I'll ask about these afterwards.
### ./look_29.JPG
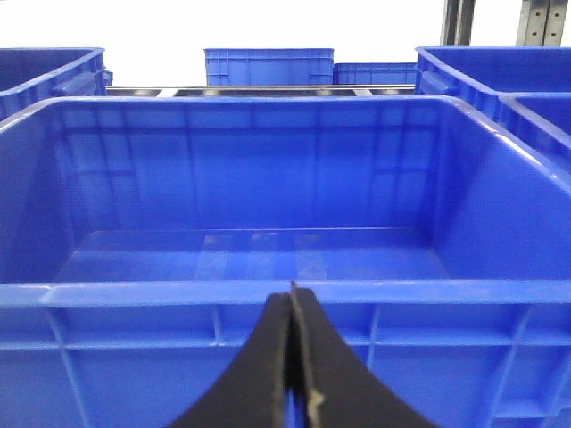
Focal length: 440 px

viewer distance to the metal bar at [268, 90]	114.4 centimeters
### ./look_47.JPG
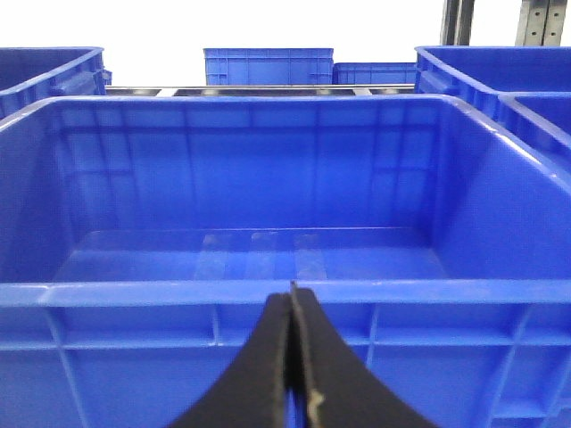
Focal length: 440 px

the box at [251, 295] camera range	18.3 centimeters
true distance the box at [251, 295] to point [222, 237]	33.5 centimeters
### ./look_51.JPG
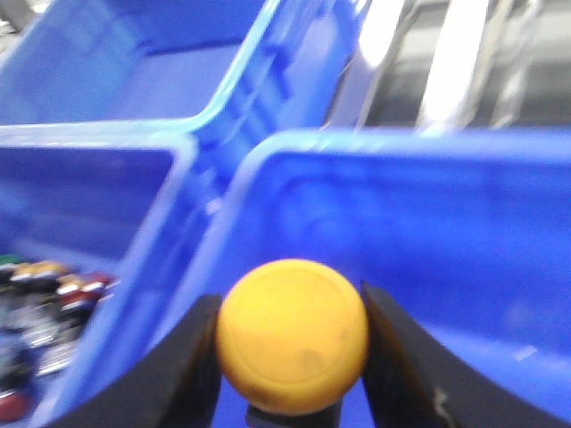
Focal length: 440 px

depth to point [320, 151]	26.9 centimeters
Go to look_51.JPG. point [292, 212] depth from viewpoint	31.9 centimeters
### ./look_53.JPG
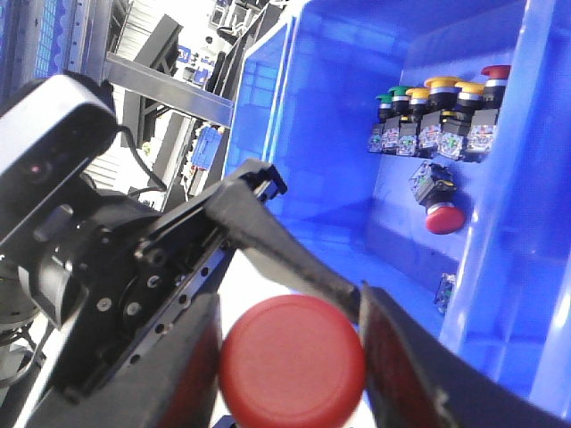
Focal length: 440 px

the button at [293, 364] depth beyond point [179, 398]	3.5 centimeters
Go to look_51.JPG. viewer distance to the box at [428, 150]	23.6 centimeters
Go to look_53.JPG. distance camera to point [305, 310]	11.8 centimeters
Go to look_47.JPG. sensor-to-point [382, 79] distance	182.6 centimeters
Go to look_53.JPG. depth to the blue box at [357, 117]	60.6 centimeters
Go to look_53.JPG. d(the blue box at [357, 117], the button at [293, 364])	53.1 centimeters
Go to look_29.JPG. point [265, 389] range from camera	7.1 centimeters
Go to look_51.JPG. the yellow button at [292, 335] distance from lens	10.5 centimeters
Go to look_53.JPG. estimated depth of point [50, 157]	17.4 centimeters
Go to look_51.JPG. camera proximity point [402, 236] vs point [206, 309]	point [206, 309]
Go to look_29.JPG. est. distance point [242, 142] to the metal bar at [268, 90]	70.8 centimeters
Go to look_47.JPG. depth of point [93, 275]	45.5 centimeters
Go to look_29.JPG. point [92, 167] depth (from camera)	48.5 centimeters
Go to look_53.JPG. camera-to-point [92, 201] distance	20.4 centimeters
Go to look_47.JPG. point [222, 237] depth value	51.2 centimeters
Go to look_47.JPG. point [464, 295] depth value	18.3 centimeters
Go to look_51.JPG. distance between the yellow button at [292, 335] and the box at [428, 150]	16.3 centimeters
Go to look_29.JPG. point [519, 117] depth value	41.3 centimeters
